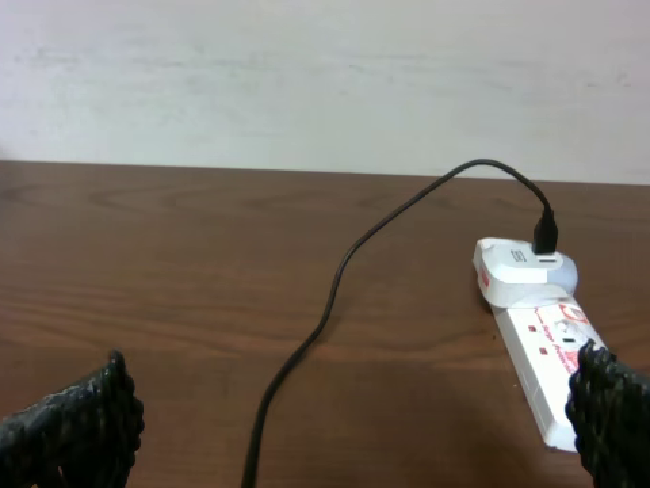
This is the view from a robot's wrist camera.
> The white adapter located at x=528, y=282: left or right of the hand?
I'm going with right.
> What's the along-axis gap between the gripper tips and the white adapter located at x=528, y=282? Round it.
Something like 0.21 meters.
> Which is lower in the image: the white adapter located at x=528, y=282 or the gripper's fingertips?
In the image, the gripper's fingertips appear lower than the white adapter located at x=528, y=282.
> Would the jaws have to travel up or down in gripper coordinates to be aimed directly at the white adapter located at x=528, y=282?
The gripper should go down.
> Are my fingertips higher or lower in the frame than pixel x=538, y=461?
In the frame, the fingertips appear higher than pixel x=538, y=461.
